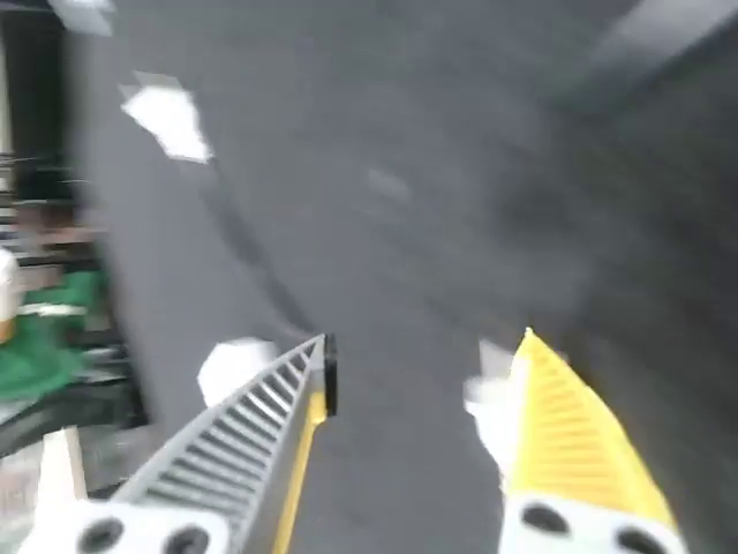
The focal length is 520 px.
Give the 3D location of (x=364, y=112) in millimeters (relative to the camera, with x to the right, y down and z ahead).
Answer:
(3, -56, 186)

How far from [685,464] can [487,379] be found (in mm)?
55

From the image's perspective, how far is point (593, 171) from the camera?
12.3 cm

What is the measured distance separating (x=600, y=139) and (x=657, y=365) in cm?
5.3

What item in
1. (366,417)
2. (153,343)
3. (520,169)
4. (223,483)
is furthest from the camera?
(153,343)

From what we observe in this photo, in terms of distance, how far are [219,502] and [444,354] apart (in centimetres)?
10.5

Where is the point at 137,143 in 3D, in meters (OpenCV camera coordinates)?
(-0.170, -0.098, 0.407)

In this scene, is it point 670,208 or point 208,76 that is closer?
point 670,208

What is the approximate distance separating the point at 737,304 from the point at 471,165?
2.90 inches

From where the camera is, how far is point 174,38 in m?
0.317

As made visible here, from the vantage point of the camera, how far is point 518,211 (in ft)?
0.463

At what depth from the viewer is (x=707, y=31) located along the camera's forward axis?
3.96 inches

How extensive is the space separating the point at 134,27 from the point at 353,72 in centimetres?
26.8

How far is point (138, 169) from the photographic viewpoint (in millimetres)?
415

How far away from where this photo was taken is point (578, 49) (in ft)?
0.399

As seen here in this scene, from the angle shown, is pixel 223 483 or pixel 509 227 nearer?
pixel 223 483

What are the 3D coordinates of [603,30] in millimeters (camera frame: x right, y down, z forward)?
(55, -53, 116)

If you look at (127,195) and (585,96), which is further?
(127,195)

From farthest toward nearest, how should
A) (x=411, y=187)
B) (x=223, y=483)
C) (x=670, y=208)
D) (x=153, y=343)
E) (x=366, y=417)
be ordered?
(x=153, y=343) > (x=366, y=417) > (x=411, y=187) > (x=670, y=208) > (x=223, y=483)

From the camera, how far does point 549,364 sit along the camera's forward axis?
116 mm

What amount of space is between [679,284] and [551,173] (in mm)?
39

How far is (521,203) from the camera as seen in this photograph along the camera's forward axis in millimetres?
140

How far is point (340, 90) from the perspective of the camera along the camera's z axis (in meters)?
0.196
